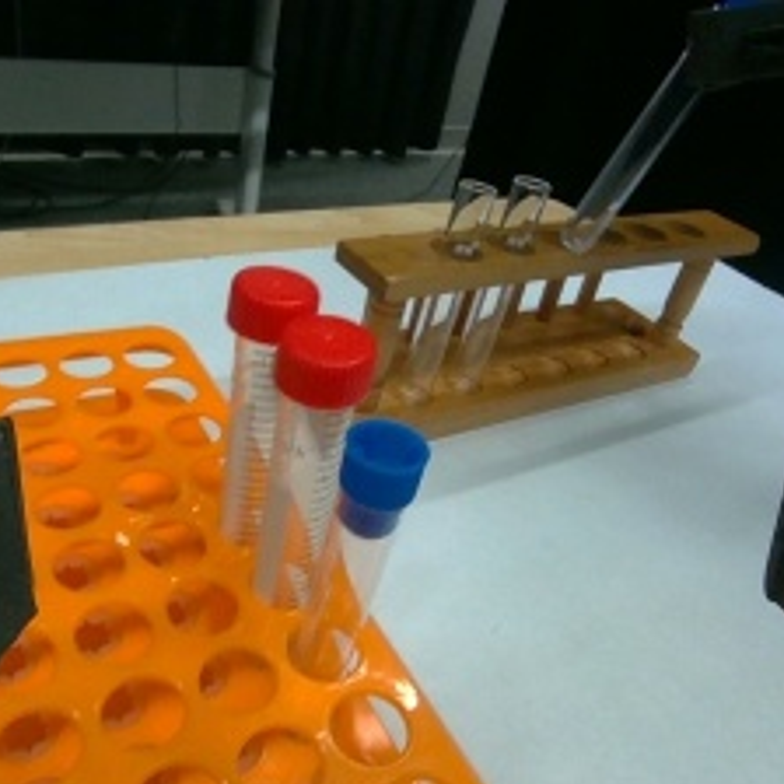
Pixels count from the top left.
Q1. If the orange rack at pixel [148, 729] slid sideways at a constant speed, which way, left or right, would get it out of the photo sooner?
A1. left

Q2. Of left or right, which half of the picture contains the part of the orange rack at pixel [148, 729]?
A2. left

